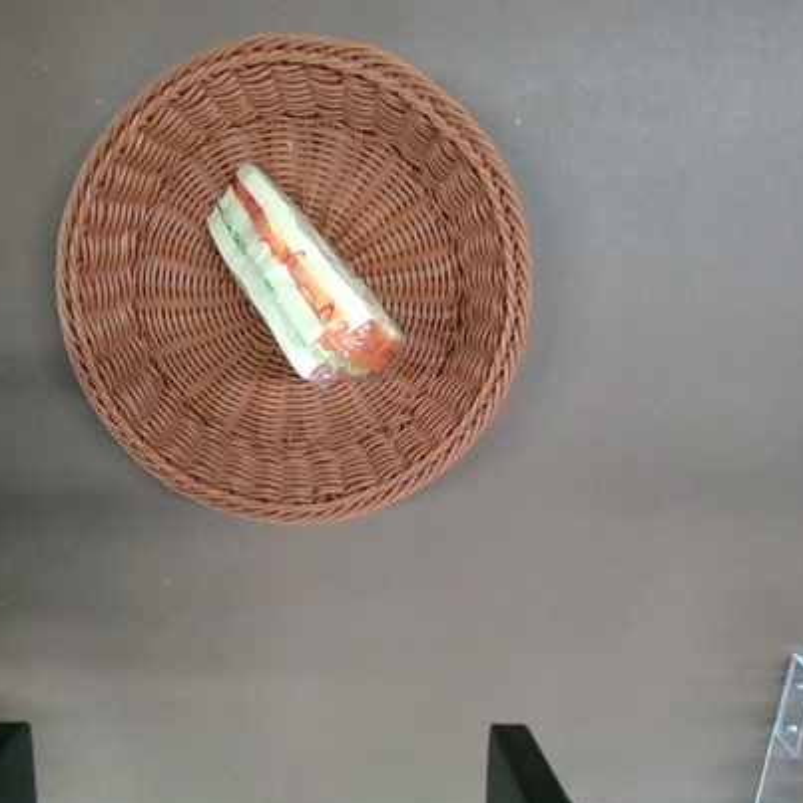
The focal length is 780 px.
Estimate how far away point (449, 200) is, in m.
0.48
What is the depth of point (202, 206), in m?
0.50
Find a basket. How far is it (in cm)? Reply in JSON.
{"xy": [162, 399], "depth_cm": 53.6}
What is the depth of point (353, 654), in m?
0.62
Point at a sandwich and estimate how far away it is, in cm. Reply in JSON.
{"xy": [297, 279], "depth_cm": 42.8}
